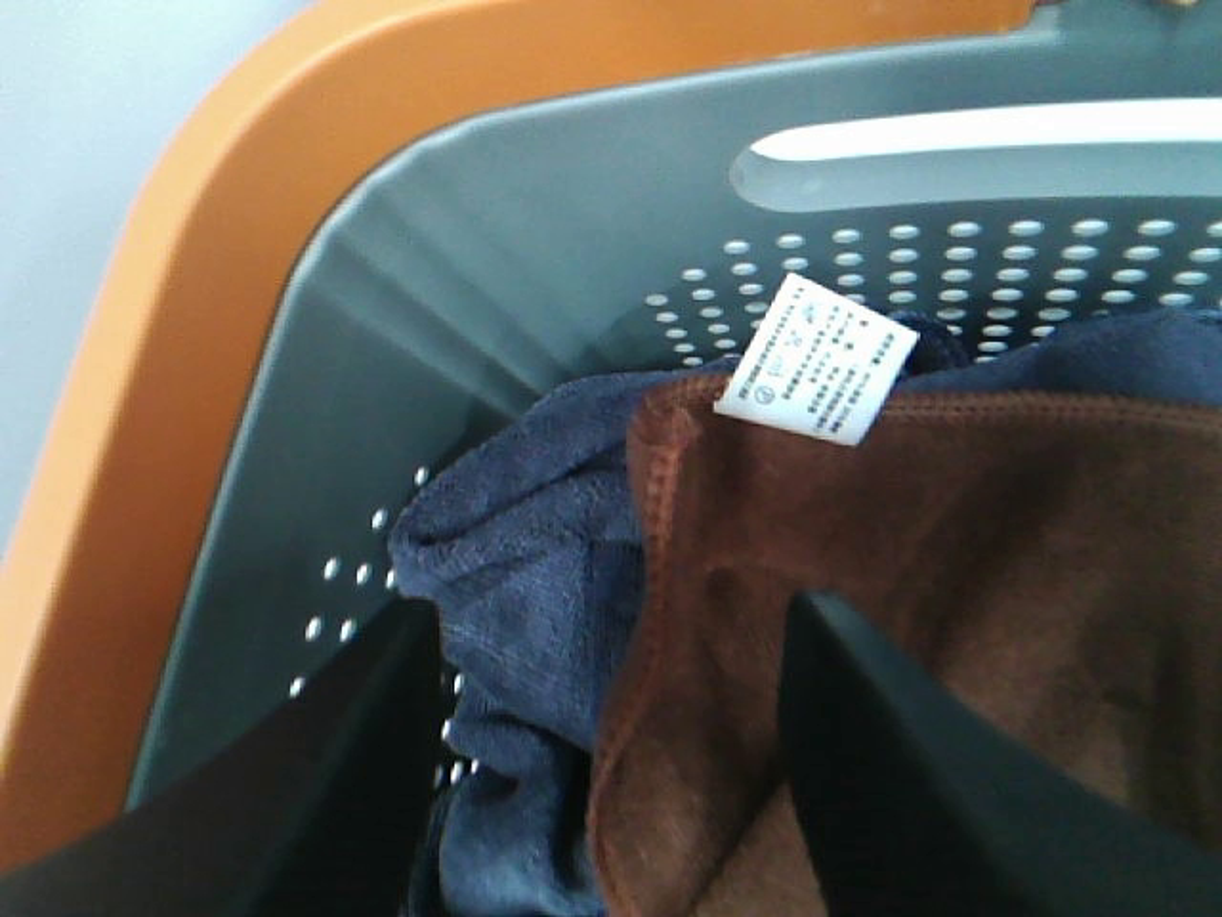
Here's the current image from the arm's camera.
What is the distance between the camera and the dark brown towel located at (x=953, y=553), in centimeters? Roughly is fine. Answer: 18 cm
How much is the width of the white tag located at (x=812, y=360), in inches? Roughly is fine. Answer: 1 in
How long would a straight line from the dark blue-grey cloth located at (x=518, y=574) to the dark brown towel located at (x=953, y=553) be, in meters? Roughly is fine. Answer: 0.08 m
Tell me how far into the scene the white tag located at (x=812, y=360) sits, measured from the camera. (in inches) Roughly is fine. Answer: 7 in
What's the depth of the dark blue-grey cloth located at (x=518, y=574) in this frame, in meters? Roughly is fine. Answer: 0.19 m
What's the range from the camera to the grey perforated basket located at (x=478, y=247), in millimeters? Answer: 167 mm
